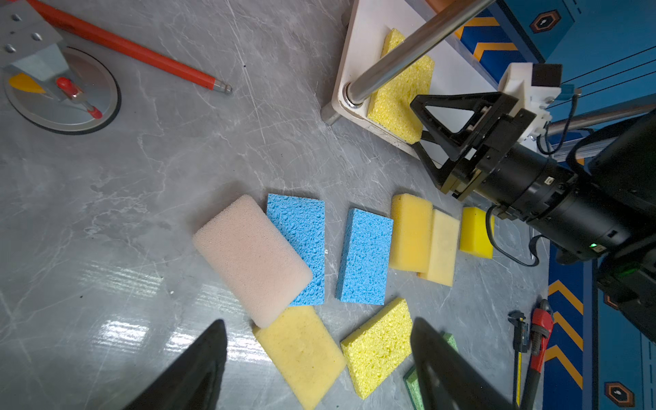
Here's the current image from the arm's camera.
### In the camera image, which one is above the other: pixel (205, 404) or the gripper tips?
The gripper tips

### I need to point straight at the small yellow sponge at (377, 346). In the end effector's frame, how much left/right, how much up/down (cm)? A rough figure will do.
Right: 8 centimetres; down: 23 centimetres

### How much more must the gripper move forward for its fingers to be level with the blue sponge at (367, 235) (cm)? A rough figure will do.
22 centimetres

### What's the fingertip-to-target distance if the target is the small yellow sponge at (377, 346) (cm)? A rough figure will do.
28 centimetres

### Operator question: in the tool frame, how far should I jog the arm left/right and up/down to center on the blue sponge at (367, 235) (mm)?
Right: 74 millimetres; down: 104 millimetres

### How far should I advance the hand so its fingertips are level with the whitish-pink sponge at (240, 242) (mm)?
129 millimetres

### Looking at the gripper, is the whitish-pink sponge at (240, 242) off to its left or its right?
Left

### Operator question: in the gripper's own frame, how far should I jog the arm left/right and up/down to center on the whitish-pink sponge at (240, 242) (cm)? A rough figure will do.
Left: 8 centimetres; down: 5 centimetres

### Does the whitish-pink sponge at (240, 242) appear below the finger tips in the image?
No

